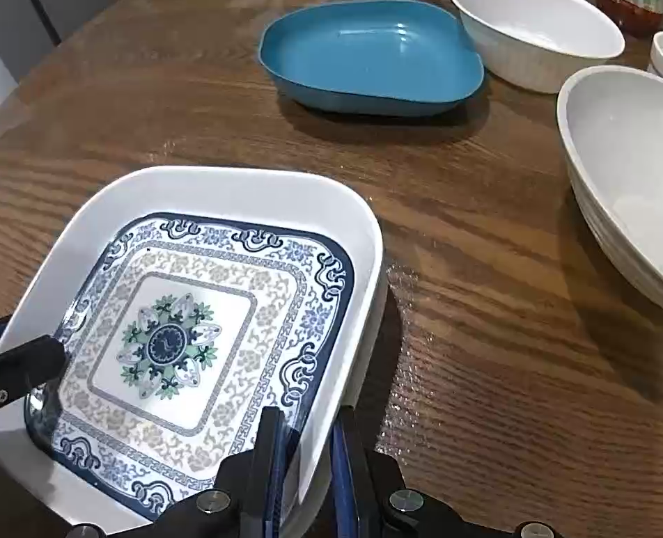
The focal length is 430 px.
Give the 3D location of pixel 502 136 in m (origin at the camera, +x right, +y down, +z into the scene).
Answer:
(0.095, -0.075, 0.218)

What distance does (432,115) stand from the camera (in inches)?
8.42

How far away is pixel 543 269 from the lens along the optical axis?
0.174 metres

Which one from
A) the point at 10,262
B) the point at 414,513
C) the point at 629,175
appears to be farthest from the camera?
the point at 10,262

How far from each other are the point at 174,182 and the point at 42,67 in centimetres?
34.3

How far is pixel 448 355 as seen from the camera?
6.24 inches

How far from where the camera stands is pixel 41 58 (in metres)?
1.173

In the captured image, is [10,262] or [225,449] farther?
[10,262]

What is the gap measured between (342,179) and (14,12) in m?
1.579

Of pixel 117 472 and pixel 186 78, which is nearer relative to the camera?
pixel 117 472

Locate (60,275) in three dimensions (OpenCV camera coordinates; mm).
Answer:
(-123, 1, 168)

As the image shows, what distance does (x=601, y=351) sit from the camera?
0.152 meters

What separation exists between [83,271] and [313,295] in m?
0.112

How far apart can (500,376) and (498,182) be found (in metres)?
0.099

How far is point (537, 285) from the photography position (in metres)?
0.170

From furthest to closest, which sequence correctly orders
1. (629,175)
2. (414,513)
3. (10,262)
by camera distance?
(10,262) > (629,175) > (414,513)

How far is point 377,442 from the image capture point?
0.144 meters

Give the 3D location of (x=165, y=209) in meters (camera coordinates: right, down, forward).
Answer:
(-0.077, -0.029, 0.188)

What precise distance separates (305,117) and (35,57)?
62.97 inches

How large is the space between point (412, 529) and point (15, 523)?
178 millimetres

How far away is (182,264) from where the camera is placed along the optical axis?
0.171 meters

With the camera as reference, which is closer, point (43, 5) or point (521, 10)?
point (521, 10)

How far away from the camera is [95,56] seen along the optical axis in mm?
330
